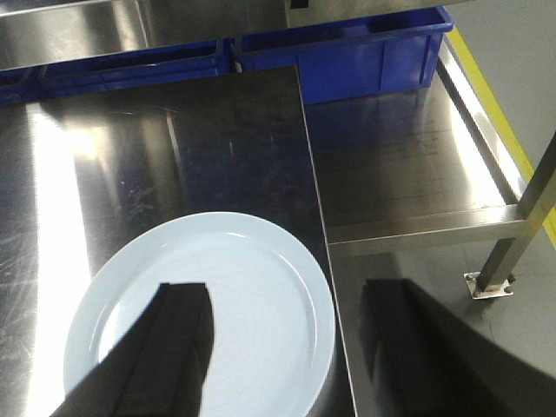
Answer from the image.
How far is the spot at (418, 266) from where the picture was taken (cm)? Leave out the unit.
117.3
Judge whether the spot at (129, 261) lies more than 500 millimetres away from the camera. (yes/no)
no
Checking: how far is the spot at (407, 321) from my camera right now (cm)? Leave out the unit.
9.5
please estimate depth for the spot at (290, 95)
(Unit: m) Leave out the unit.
0.467
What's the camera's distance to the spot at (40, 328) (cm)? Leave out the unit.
32.4
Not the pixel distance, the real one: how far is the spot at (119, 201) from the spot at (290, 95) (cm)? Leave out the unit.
20.7
